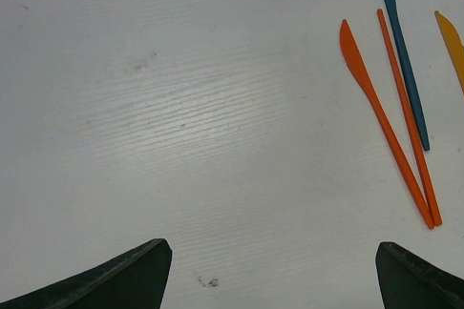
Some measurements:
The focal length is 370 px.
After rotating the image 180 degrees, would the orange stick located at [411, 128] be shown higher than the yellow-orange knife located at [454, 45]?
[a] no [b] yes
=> b
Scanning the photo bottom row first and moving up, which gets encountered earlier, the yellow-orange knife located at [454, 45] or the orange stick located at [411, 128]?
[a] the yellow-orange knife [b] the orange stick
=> b
